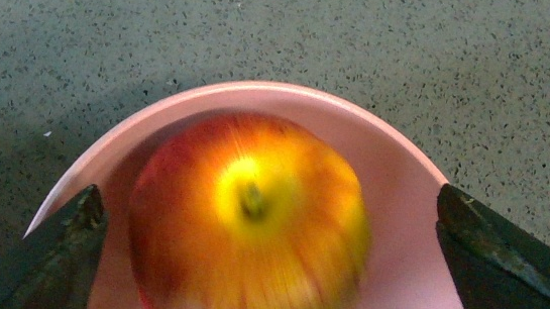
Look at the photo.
Measured from the fingertips, the blurred apple at (247, 232) is 0.011 m away.
